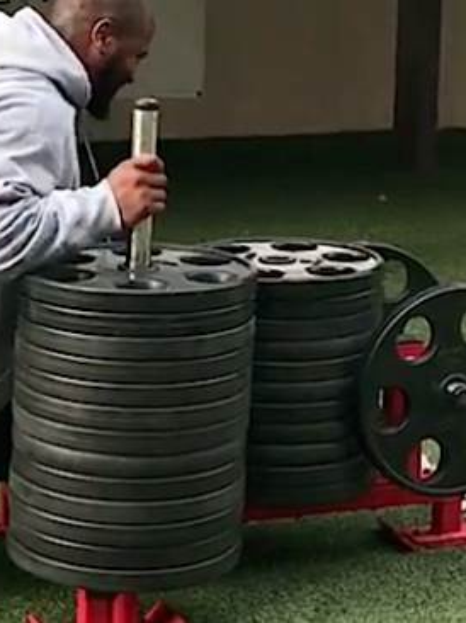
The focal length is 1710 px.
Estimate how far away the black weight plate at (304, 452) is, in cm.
242.0
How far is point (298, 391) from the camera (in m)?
2.393
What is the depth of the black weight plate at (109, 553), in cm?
209.4
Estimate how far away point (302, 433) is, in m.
2.410
